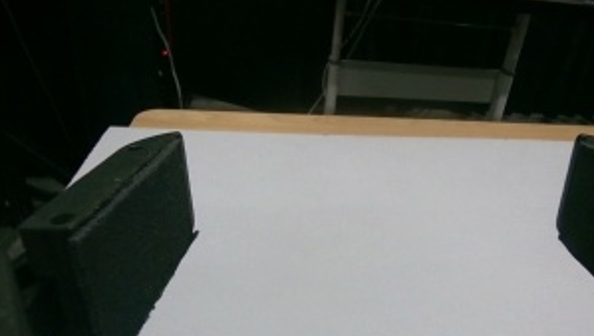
the surface at <169, 50> / the surface at <459, 319> distance - 1.89 meters.
estimated depth of the surface at <100, 86> - 1.41 meters.
measured depth of the surface at <459, 319> - 0.23 meters.
estimated 3D distance, the surface at <108, 10> to the surface at <523, 239> - 1.33 meters.
the surface at <223, 325> range from camera - 0.22 meters.
farther from lens, the surface at <84, 112> or the surface at <169, 50> - The surface at <169, 50>.
shallower of the surface at <108, 10> and the surface at <523, 239> - The surface at <523, 239>.
